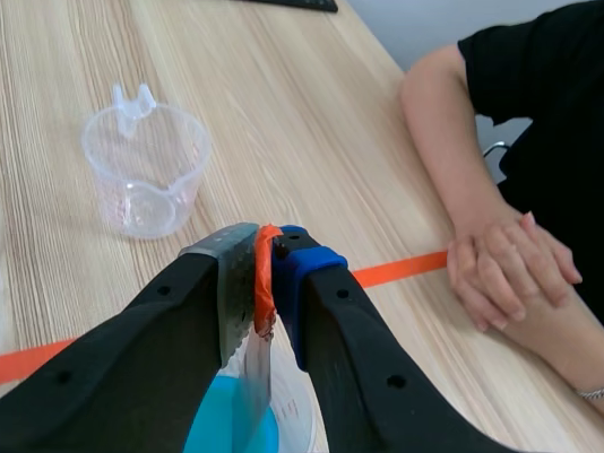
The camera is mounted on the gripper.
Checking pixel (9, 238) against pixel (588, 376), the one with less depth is pixel (9, 238).
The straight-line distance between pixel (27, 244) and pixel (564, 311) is 470mm.
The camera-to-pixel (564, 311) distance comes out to 404mm.
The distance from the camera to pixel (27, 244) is 351mm.
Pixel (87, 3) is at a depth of 565mm.
